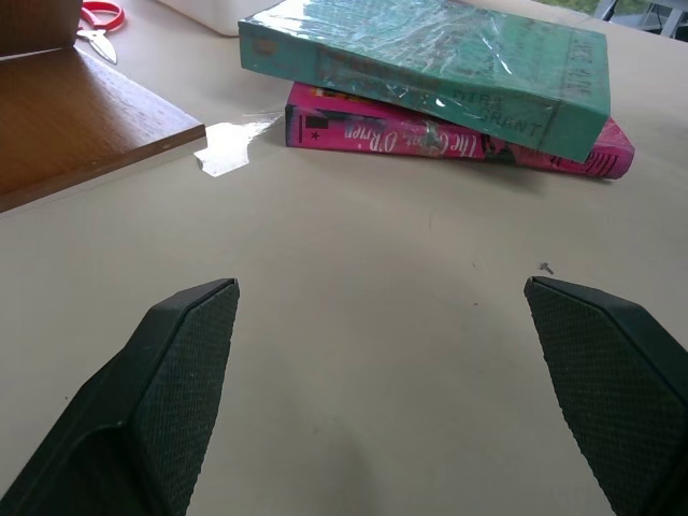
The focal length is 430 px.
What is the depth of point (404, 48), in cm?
25.6
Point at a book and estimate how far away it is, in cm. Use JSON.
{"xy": [519, 80], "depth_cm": 23.5}
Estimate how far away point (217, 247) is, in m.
0.184
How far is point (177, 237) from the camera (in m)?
0.187
